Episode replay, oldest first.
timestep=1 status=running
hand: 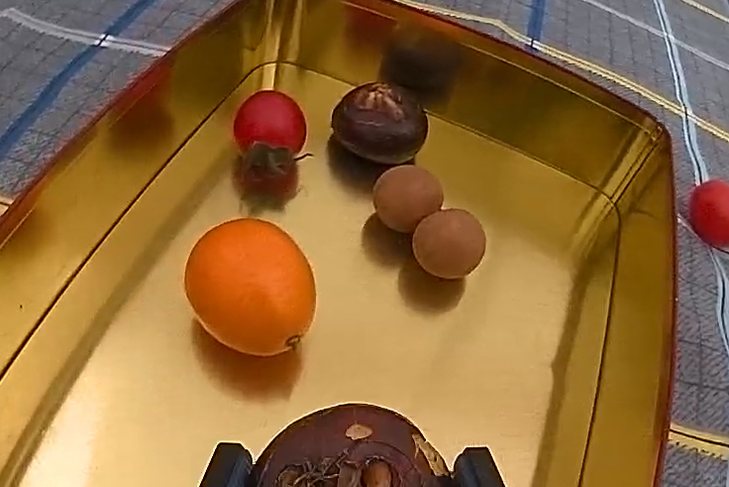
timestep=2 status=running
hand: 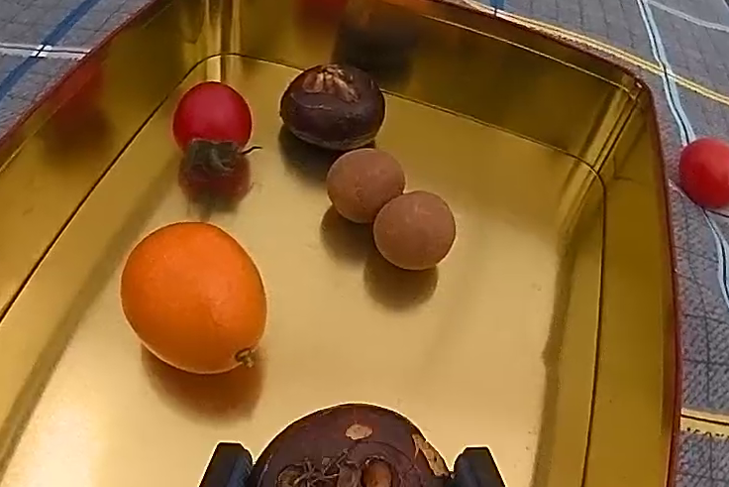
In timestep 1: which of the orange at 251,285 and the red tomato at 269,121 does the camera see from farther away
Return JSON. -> {"estimate": "red tomato"}
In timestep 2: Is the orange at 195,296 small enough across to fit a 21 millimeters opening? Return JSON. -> {"estimate": false}
